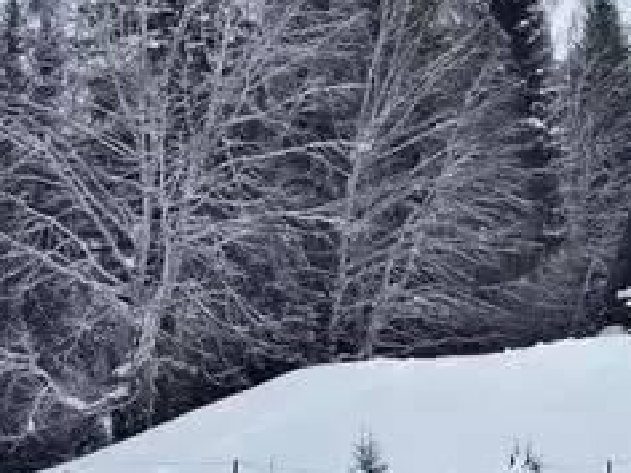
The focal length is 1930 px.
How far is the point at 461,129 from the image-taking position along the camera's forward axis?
44.0 metres

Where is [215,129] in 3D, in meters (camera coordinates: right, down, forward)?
(-1.95, -2.08, 37.86)

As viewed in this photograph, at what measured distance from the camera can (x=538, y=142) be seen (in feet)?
169

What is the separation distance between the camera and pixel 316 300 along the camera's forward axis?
137 ft

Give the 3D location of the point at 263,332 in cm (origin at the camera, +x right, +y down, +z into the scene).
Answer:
(-107, 198, 4033)

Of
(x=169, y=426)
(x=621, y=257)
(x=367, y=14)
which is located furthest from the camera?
(x=621, y=257)

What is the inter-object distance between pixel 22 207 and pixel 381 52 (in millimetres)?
9620

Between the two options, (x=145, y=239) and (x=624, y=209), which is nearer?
(x=145, y=239)

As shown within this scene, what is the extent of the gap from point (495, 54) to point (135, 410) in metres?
15.2

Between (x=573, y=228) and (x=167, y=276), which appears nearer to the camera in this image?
(x=167, y=276)

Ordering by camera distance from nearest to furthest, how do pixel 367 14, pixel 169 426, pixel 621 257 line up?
pixel 169 426 < pixel 367 14 < pixel 621 257

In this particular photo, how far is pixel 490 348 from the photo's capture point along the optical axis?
44.8 meters

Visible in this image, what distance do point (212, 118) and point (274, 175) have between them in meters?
3.80

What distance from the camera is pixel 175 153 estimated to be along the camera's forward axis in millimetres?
38778

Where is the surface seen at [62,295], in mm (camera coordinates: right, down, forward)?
(-5141, 1188, 40242)

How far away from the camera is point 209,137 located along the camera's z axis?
3775cm

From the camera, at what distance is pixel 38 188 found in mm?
38771

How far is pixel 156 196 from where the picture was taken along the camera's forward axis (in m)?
37.6

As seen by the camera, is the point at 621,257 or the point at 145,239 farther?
the point at 621,257

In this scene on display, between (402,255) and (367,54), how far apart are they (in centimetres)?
461

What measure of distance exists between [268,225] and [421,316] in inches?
208

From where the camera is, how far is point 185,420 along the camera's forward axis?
35.6 meters

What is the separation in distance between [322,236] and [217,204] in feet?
11.5
